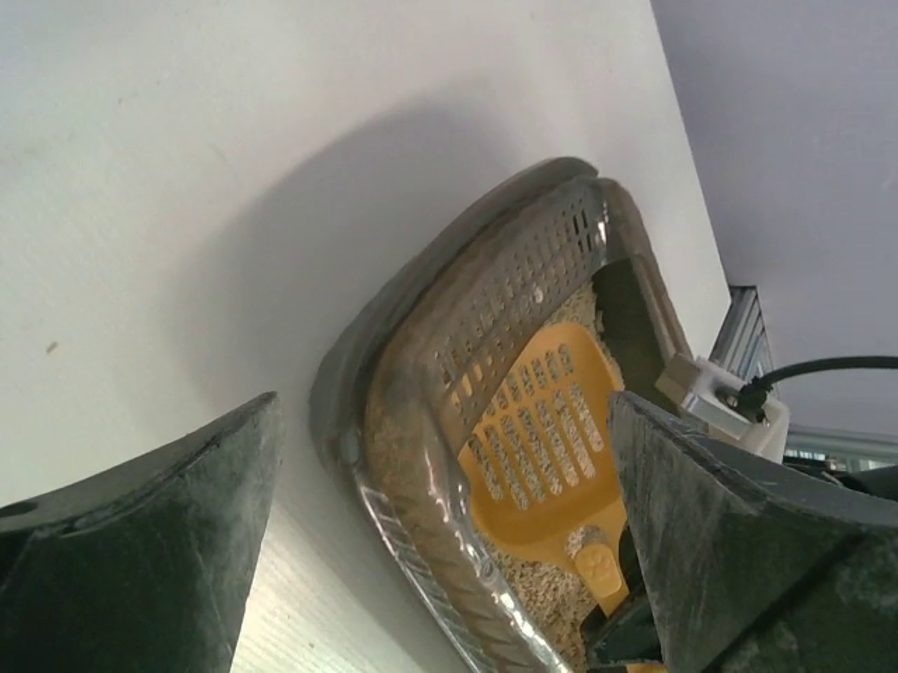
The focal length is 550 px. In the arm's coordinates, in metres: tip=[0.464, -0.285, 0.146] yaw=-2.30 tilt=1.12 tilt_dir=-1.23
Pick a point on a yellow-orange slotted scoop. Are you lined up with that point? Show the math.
Yellow-orange slotted scoop: at (538, 463)
Going straight down, the gripper lands at: (242, 387)
Error right in the picture ≈ 0.149 m
Error up in the picture ≈ -0.047 m
Picture right, in the arm's axes = (cos(yaw), sin(yaw)) = (cos(-2.30), sin(-2.30)) = (-0.666, -0.746)
Picture up, in the arm's axes = (-sin(yaw), cos(yaw)) = (0.746, -0.666)
Move = error right * picture right + error up * picture up = 0.149 * (-0.666, -0.746) + (-0.047) * (0.746, -0.666) = (-0.134, -0.080) m
Goal = tip + move = (0.464, -0.285) + (-0.134, -0.080) = (0.330, -0.365) m
Length of the move = sqrt((-0.134)^2 + (-0.080)^2) = 0.156 m
Lined up (within 0.02 m)? 0.156 >= 0.02, so no
